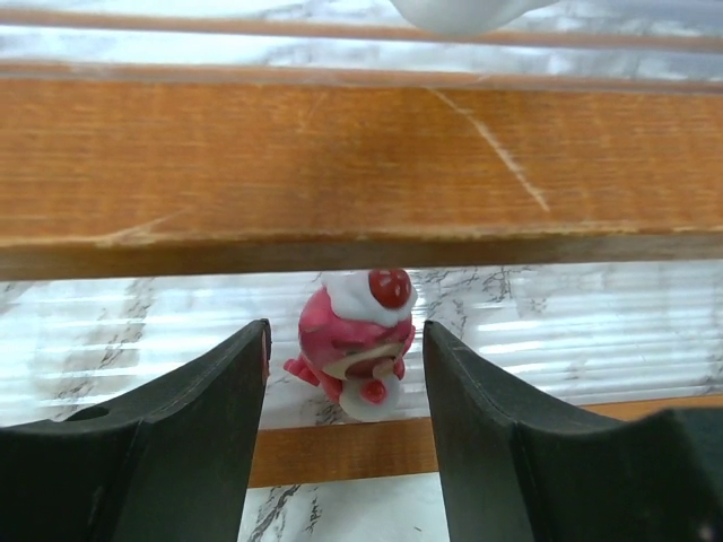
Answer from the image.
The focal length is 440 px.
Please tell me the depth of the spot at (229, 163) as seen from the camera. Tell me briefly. Somewhere near 4 centimetres.
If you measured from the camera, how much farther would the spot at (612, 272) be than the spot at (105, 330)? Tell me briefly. That's about 4 centimetres.
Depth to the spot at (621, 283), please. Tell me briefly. I'd say 22 centimetres.
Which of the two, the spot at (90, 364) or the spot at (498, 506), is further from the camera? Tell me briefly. The spot at (90, 364) is more distant.
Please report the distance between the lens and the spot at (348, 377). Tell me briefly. Depth: 14 centimetres.
